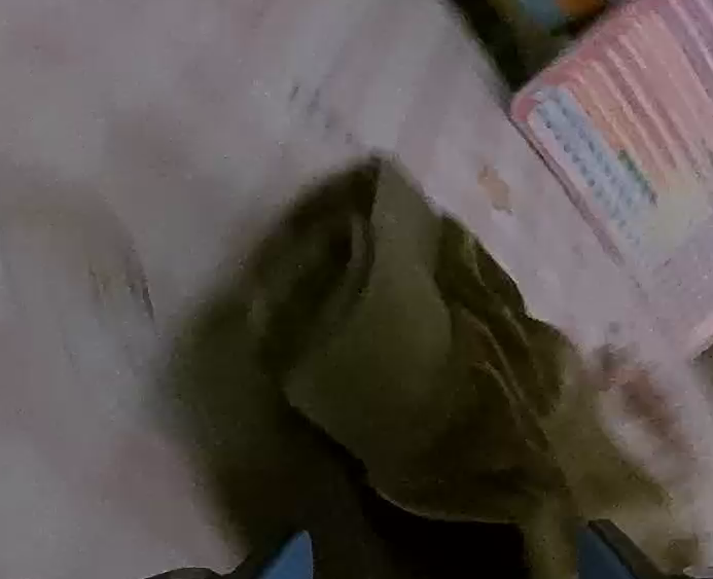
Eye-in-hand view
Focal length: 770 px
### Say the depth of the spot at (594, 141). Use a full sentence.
The depth of the spot at (594, 141) is 556 millimeters.

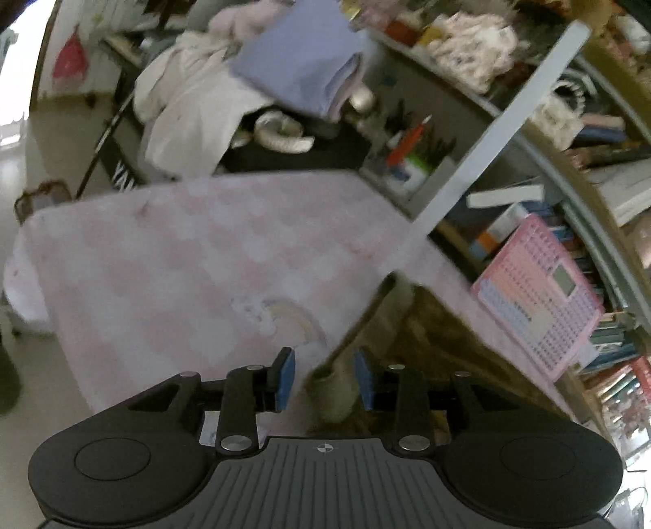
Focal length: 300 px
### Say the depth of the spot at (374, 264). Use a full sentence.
The depth of the spot at (374, 264) is 396 millimeters.

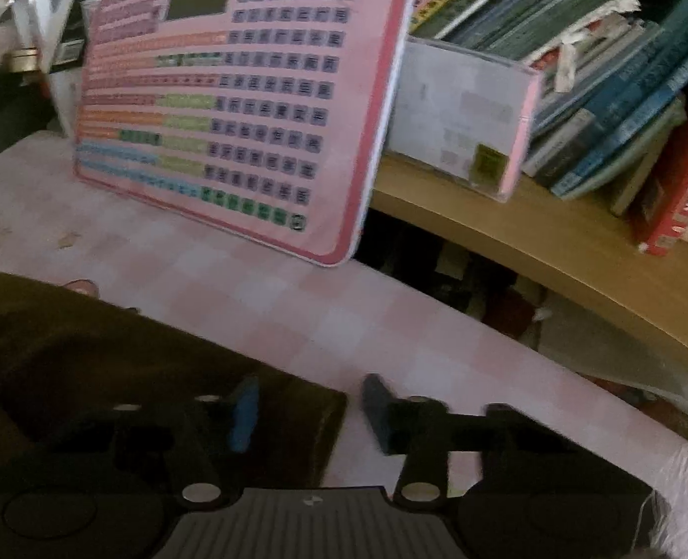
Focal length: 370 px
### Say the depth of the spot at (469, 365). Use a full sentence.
The depth of the spot at (469, 365) is 178 millimeters.

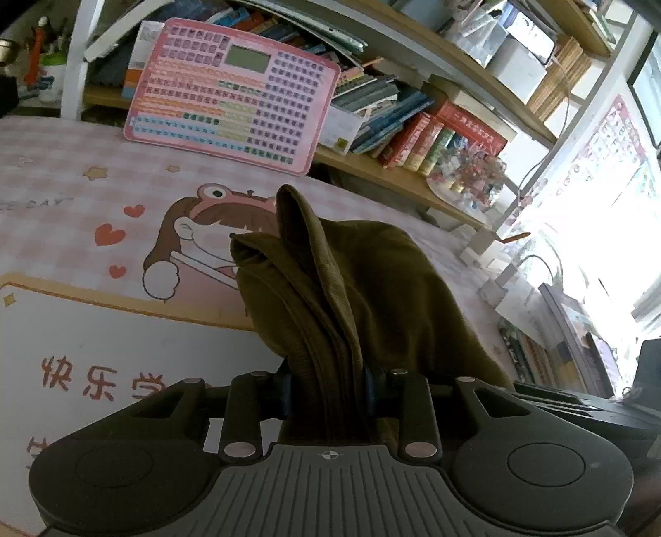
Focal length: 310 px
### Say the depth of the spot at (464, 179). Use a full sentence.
The depth of the spot at (464, 179) is 605 millimeters.

